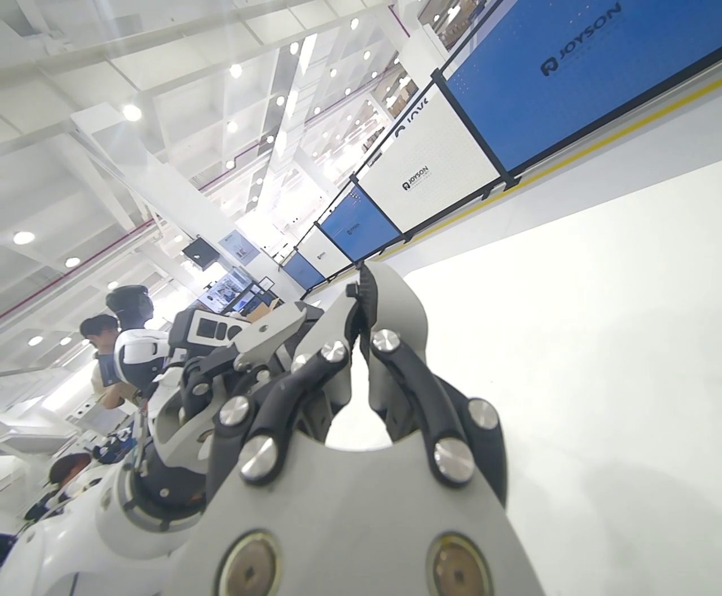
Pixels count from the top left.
Of the surface at (586, 365) and the surface at (97, 42), which lies nearer to the camera? Reply in plain English.
Of the two, the surface at (586, 365) and the surface at (97, 42), the one nearest the camera is the surface at (586, 365).
Of the surface at (167, 46) and the surface at (201, 167), which lies nearer to the camera? Reply in plain English.
Of the two, the surface at (167, 46) and the surface at (201, 167), the one nearest the camera is the surface at (167, 46).
Of the surface at (282, 290) and the surface at (561, 116), which lies nearer to the camera? Reply in plain English.
Of the two, the surface at (282, 290) and the surface at (561, 116), the one nearest the camera is the surface at (561, 116).
The surface at (282, 290) and the surface at (561, 116): distance? Reply in plain English.
The direct distance between the surface at (282, 290) and the surface at (561, 116) works out to 4.61 m.
What distance separates the surface at (540, 114) from the camera? Reply in plain English.
The surface at (540, 114) sits 1.82 m from the camera.
In three-dimensional space, how far apart are the surface at (201, 167) and the surface at (97, 42)? Reply in plain English.
distance from the surface at (201, 167) to the surface at (97, 42) is roughly 2.58 m
